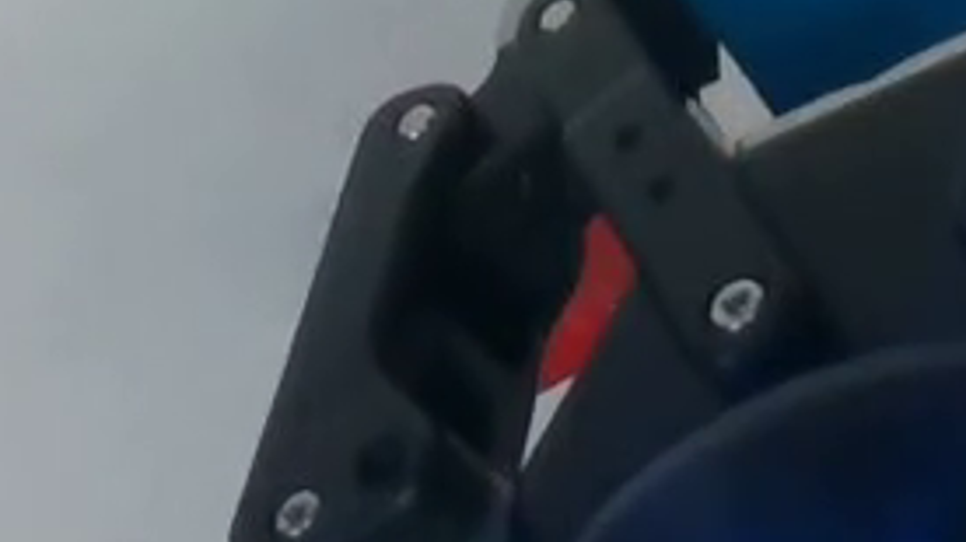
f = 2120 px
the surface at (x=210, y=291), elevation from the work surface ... 0.0 cm
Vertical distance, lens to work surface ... 38.2 cm
